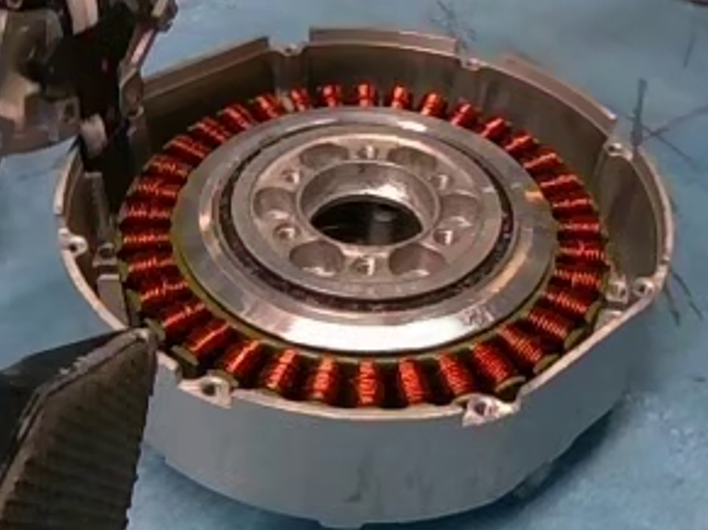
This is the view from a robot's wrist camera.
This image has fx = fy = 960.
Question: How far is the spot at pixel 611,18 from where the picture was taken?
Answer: roughly 26.9cm

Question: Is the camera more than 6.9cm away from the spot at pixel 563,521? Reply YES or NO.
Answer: YES

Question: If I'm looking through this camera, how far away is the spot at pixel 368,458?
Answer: roughly 12.8cm

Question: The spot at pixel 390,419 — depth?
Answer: roughly 12.3cm

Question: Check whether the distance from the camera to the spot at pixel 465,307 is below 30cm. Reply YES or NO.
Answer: YES

